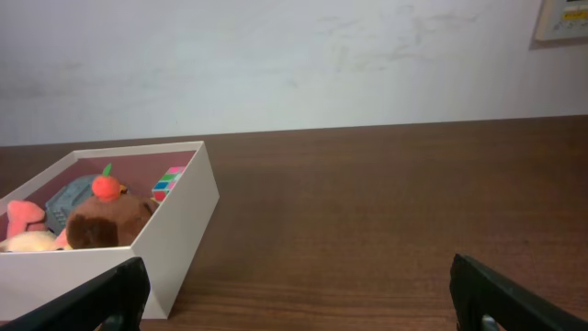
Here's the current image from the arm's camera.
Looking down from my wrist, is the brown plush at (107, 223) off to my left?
Yep.

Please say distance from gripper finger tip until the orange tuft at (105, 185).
Something like 0.235 m.

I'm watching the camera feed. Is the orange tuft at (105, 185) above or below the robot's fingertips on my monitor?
In the photo, the orange tuft at (105, 185) is above the robot's fingertips.

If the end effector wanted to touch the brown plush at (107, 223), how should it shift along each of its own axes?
Go 0.164 m left, 0.085 m down and 0.143 m forward.

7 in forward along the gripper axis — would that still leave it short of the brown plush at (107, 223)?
Nope.

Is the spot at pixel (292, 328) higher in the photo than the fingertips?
Nope.

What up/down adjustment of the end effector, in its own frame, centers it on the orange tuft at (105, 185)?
The TCP, moving up or down in the gripper's own frame to center on the orange tuft at (105, 185), needs to go 0.054 m down.

